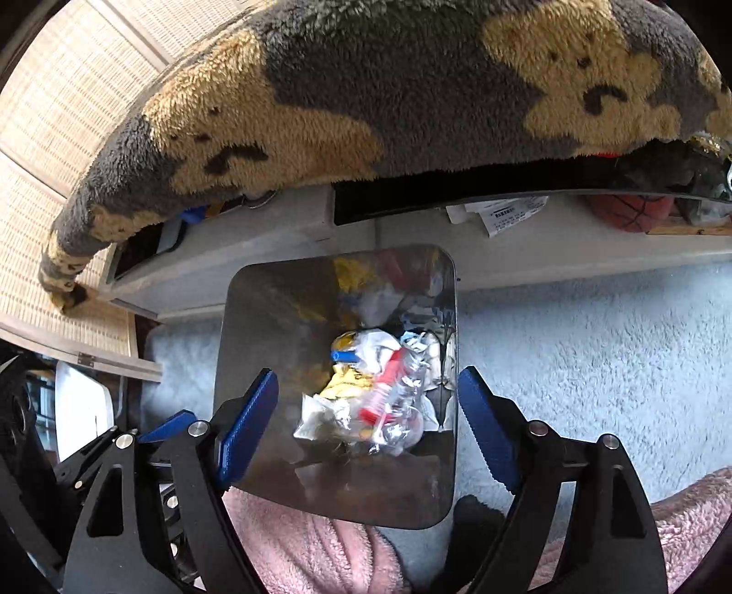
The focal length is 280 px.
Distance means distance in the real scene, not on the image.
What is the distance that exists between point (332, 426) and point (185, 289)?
31.0 cm

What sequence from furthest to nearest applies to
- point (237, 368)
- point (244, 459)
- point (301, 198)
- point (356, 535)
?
point (356, 535) → point (301, 198) → point (237, 368) → point (244, 459)

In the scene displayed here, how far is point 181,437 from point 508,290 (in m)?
0.414

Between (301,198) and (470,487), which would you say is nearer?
(301,198)

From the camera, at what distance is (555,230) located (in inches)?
12.73

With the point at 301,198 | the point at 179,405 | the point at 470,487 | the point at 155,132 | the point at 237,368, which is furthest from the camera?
the point at 179,405

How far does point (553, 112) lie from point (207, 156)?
180 millimetres

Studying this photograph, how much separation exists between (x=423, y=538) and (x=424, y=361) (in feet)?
0.928

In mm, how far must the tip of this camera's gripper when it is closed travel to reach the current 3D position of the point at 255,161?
128

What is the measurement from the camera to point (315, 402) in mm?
319

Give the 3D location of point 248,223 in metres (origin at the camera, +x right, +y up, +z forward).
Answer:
(-0.121, 0.080, 0.266)

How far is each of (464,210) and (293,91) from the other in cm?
31.7

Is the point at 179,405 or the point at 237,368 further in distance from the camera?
the point at 179,405

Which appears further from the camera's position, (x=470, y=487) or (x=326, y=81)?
(x=470, y=487)

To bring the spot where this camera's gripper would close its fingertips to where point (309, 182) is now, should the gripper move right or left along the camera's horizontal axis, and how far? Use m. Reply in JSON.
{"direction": "left", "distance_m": 0.034}

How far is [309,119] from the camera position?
0.109 metres

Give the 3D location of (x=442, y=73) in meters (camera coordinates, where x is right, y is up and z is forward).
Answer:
(0.031, 0.092, 0.083)

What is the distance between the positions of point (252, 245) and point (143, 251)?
0.696 feet

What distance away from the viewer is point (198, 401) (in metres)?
0.500

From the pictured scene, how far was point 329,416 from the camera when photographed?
316 mm

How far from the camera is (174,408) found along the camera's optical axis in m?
0.518

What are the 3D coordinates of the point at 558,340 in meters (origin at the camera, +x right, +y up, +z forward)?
(0.277, -0.057, 0.333)

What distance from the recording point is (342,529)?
0.279 m

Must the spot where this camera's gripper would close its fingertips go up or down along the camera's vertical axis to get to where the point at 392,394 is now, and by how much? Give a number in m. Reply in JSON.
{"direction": "down", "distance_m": 0.082}

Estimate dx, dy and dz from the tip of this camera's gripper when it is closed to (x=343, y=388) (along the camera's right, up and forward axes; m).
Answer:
(-0.030, -0.078, 0.225)

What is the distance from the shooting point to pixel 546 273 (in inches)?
13.46

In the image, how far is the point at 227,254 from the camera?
0.918 ft
